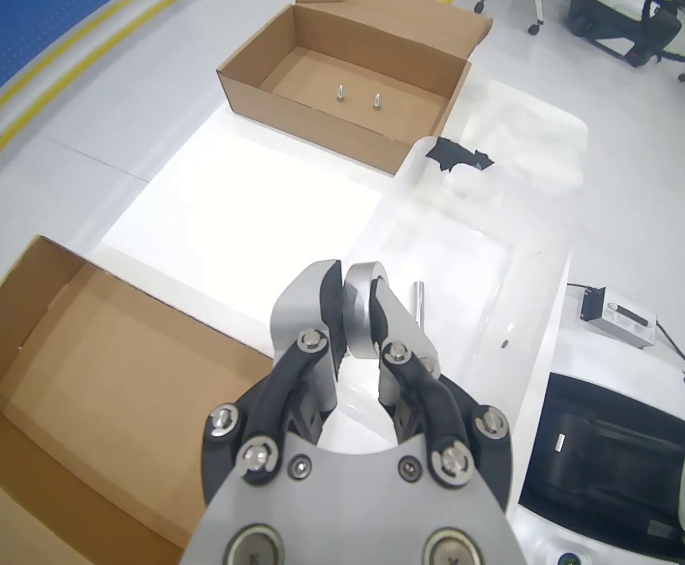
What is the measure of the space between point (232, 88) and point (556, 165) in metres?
0.517

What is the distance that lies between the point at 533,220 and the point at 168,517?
22.62 inches

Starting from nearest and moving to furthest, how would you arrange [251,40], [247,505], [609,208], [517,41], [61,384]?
1. [247,505]
2. [61,384]
3. [251,40]
4. [609,208]
5. [517,41]

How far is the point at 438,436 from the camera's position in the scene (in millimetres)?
64

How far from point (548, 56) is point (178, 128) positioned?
7.679 feet

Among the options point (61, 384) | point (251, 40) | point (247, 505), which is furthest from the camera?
point (251, 40)

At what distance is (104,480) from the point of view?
0.254 meters

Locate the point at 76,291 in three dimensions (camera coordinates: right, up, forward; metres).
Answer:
(-0.333, -0.011, 0.314)

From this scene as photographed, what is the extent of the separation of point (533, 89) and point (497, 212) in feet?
5.843

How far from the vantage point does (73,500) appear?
0.225 meters

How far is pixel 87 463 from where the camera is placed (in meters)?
0.258

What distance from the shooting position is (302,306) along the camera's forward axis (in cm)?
10.6

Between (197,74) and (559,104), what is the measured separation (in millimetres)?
2031

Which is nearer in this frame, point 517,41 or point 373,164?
point 373,164

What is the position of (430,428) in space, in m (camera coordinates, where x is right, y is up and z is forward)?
(0.023, -0.038, 0.067)

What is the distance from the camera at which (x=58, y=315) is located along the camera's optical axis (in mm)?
304

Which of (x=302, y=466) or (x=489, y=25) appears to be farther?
(x=489, y=25)

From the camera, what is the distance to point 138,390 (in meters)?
0.286

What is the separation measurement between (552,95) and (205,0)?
2259 mm

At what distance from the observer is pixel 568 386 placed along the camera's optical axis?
576mm

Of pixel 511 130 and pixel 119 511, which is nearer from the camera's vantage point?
pixel 119 511

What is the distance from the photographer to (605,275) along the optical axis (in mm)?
1063

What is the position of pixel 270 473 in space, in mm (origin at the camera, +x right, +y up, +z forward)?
(-16, -43, 58)
